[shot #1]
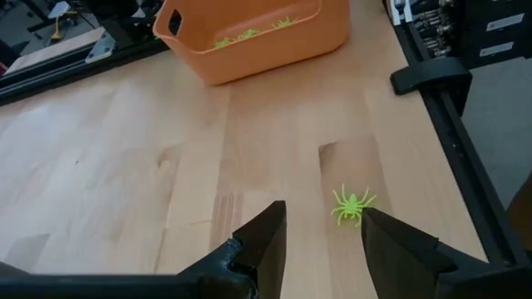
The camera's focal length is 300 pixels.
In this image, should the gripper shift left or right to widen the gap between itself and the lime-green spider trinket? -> left
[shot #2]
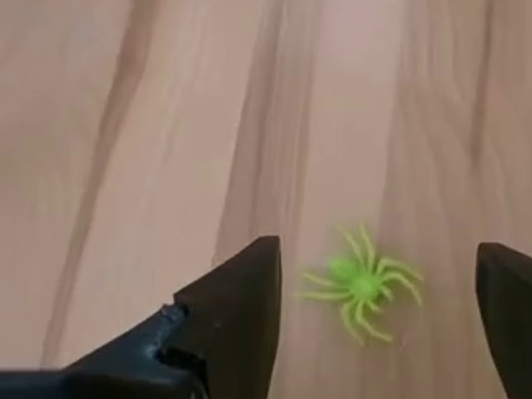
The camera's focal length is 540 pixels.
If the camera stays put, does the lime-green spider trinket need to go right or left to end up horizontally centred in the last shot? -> left
